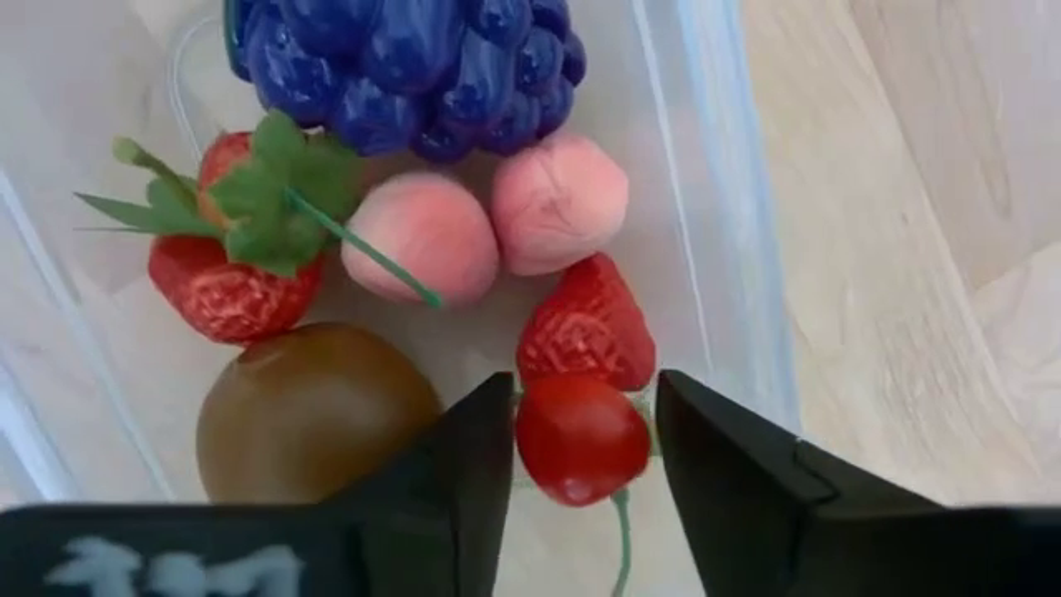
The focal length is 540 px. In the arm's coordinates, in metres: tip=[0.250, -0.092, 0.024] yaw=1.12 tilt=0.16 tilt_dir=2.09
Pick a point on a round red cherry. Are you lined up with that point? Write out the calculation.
Round red cherry: at (581, 435)
Going straight down, the gripper lands at: (583, 393)
Gap right in the image ≈ -0.003 m
Gap up in the image ≈ -0.003 m
Image right, in the arm's axes = (cos(yaw), sin(yaw)) = (cos(1.12), sin(1.12)) = (0.436, 0.900)
Image up, in the arm's axes = (-sin(yaw), cos(yaw)) = (-0.900, 0.436)
Move = gap right × image right + gap up × image up = -0.003 × (0.436, 0.900) + (-0.003) × (-0.900, 0.436) = (0.001, -0.004) m
New position = tip + move = (0.250, -0.092) + (0.001, -0.004) = (0.251, -0.096) m
Length of the move = √(0.001² + (-0.004)²) = 0.004 m
Lined up (within 0.02 m)? 0.004 < 0.02, so yes
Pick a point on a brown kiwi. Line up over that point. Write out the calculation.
Brown kiwi: at (317, 417)
Going straight down, the gripper lands at: (583, 393)
Gap right in the image ≈ -0.050 m
Gap up in the image ≈ 0.000 m
Image right, in the arm's axes = (cos(yaw), sin(yaw)) = (cos(1.12), sin(1.12)) = (0.436, 0.900)
Image up, in the arm's axes = (-sin(yaw), cos(yaw)) = (-0.900, 0.436)
Move = gap right × image right + gap up × image up = -0.050 × (0.436, 0.900) + 0.000 × (-0.900, 0.436) = (-0.022, -0.045) m
New position = tip + move = (0.250, -0.092) + (-0.022, -0.045) = (0.228, -0.137) m
Length of the move = √((-0.022)² + (-0.045)²) = 0.050 m
Lined up before moving (within 0.02 m)? 0.050 ≥ 0.02, so no
